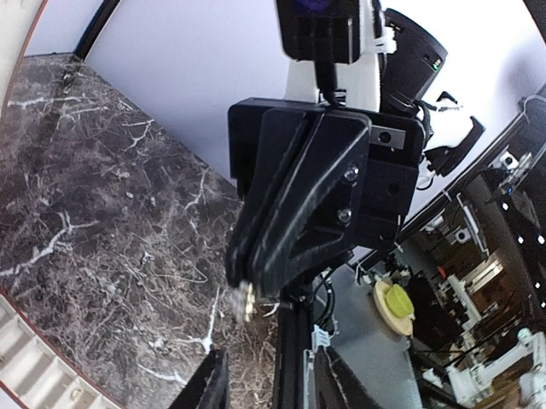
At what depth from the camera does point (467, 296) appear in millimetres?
3619

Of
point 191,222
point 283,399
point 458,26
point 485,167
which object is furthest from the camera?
point 485,167

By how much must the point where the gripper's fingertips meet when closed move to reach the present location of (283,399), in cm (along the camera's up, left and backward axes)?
(-20.7, -2.2, -24.5)

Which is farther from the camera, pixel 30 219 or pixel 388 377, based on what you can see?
pixel 388 377

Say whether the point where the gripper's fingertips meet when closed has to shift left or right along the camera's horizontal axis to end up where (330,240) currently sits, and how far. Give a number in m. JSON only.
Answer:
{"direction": "right", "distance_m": 0.026}

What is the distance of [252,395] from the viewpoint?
313 millimetres

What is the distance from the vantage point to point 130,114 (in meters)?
0.565

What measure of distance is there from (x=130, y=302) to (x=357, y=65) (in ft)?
1.031

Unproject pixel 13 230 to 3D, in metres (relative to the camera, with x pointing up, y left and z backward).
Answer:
(-0.026, 0.272, -0.233)

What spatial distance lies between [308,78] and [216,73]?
0.579 metres

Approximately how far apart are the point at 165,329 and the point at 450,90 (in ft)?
2.538

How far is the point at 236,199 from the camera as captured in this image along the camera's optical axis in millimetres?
646

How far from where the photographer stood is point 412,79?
0.168m

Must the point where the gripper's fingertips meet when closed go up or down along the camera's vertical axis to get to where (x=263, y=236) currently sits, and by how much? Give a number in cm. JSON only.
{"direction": "up", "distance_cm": 4.5}

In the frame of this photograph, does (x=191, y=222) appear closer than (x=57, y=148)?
No

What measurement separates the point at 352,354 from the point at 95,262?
0.496 meters

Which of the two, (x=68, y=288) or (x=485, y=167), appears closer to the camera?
(x=68, y=288)

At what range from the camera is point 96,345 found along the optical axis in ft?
0.758

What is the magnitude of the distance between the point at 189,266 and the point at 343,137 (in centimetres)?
34.6

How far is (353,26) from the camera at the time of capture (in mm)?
93

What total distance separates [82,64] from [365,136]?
72.9 centimetres

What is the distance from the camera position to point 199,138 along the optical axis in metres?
0.714

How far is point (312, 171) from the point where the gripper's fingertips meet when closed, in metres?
0.068

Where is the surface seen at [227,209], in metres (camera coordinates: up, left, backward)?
(-0.006, 0.078, -0.589)

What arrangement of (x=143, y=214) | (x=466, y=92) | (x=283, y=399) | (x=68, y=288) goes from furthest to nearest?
(x=466, y=92), (x=143, y=214), (x=283, y=399), (x=68, y=288)

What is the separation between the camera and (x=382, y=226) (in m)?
0.141

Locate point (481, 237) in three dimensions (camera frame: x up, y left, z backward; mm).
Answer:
(-84, -578, -636)
